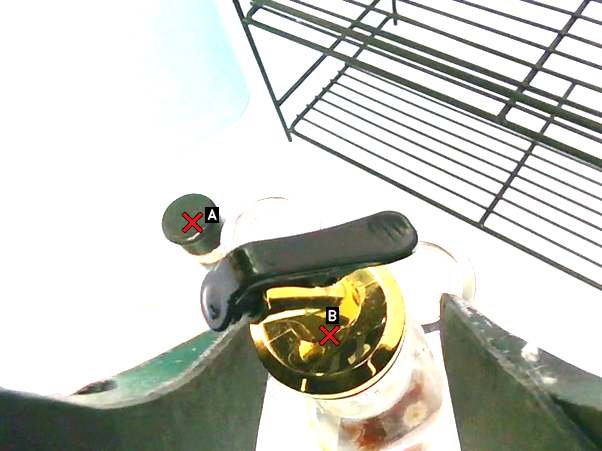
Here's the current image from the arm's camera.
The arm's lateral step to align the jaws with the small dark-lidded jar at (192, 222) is 11 cm to the left.
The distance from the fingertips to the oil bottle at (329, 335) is 3 cm.
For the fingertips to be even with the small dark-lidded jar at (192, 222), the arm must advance 13 cm.
